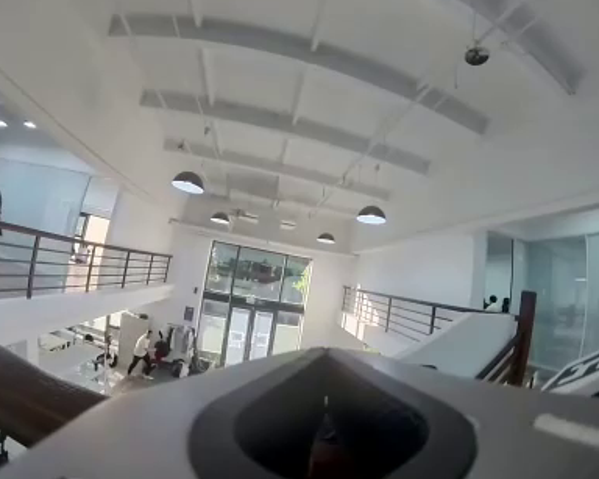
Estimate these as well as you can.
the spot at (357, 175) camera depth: 381.4 centimeters.
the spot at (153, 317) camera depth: 503.1 centimeters.
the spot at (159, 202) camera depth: 436.4 centimeters.
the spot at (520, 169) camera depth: 164.2 centimeters.
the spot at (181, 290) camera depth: 522.0 centimeters.
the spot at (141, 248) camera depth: 408.9 centimeters.
